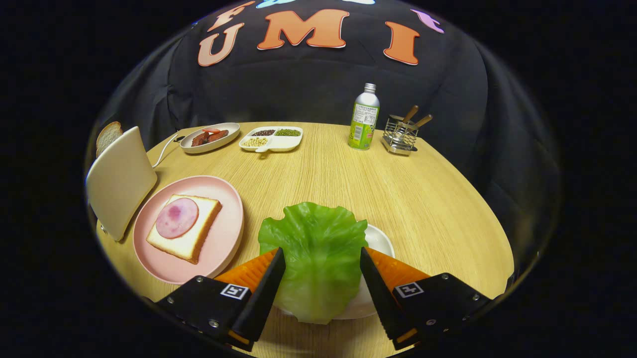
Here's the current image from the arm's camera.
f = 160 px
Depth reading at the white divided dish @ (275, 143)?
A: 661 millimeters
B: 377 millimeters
B
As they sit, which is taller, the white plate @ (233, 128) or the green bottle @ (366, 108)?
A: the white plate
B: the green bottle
B
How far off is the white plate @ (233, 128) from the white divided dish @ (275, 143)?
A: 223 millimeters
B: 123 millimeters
A
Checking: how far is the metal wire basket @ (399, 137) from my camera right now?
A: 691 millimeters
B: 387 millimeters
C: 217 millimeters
B
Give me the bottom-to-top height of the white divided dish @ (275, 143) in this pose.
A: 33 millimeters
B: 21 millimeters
B
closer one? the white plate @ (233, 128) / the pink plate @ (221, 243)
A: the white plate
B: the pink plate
B
